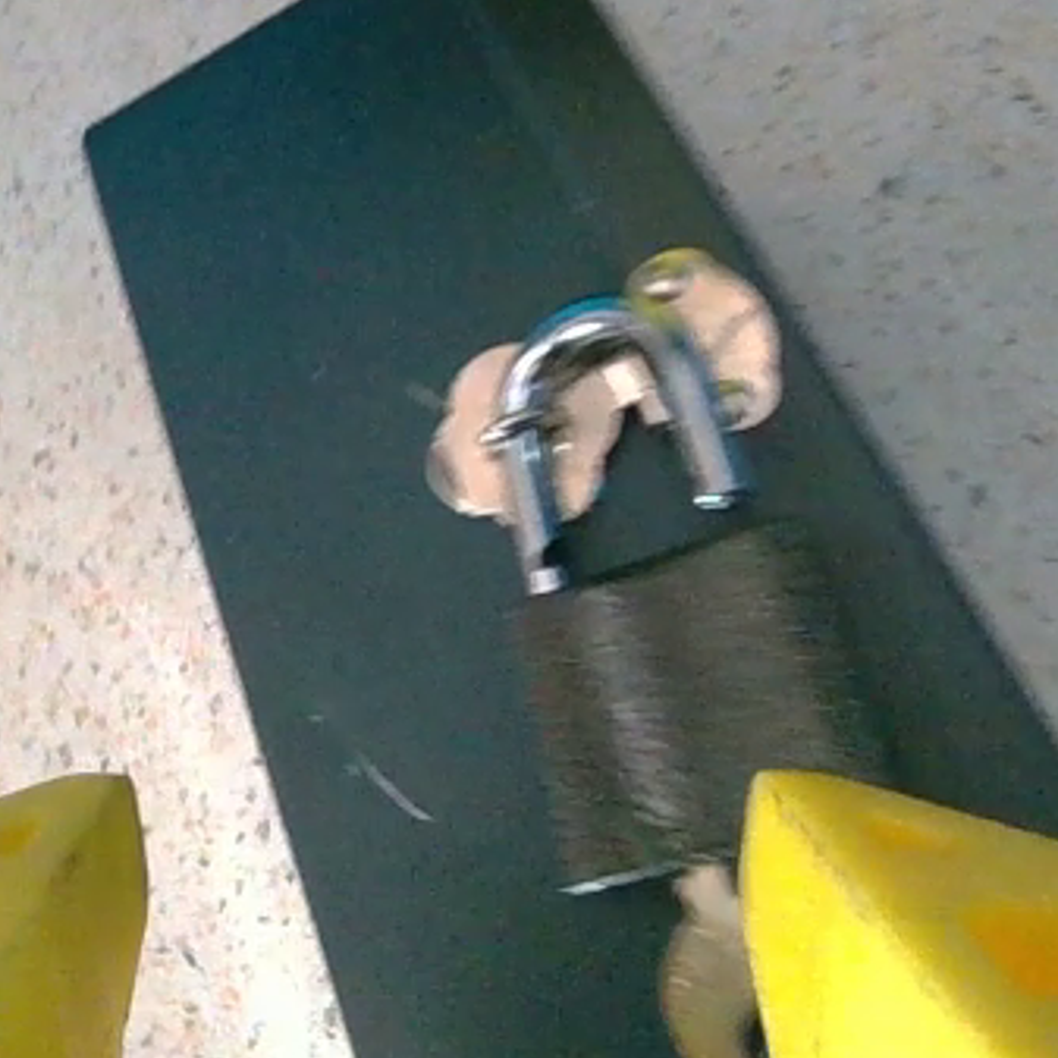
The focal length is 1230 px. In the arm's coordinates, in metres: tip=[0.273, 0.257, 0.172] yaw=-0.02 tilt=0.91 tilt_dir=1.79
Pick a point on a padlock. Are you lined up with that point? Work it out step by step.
Padlock: at (685, 673)
Spot straight below the gripper: (540, 855)
Error right in the picture ~ 0.017 m
Error up in the picture ~ 0.015 m
Picture right, in the arm's axes = (cos(yaw), sin(yaw)) = (cos(-0.02), sin(-0.02)) = (1.000, -0.020)
Picture up, in the arm's axes = (-sin(yaw), cos(yaw)) = (0.020, 1.000)
Move = error right * picture right + error up * picture up = 0.017 * (1.000, -0.020) + 0.015 * (0.020, 1.000) = (0.017, 0.015) m
Target = tip + move = (0.273, 0.257) + (0.017, 0.015) = (0.290, 0.272) m
Length of the move = sqrt(0.017**2 + 0.015**2) = 0.023 m
Lined up (within 0.02 m)? 0.023 >= 0.02, so no
